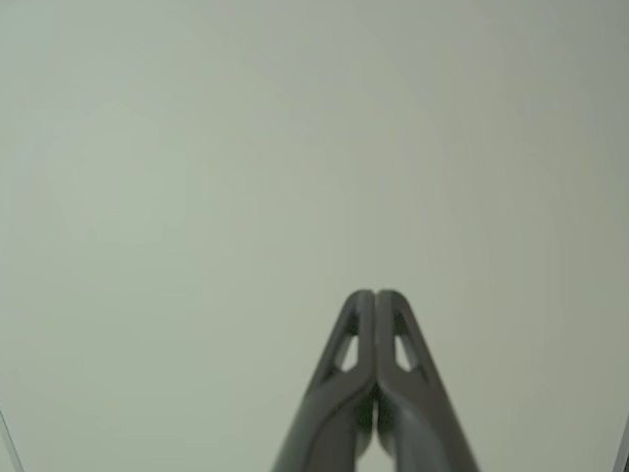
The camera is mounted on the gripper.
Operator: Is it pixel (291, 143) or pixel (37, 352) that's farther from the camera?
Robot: Pixel (37, 352)
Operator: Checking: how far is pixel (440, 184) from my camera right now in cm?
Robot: 71.6 centimeters
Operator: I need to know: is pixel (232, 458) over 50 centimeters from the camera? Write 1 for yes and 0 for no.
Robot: 1
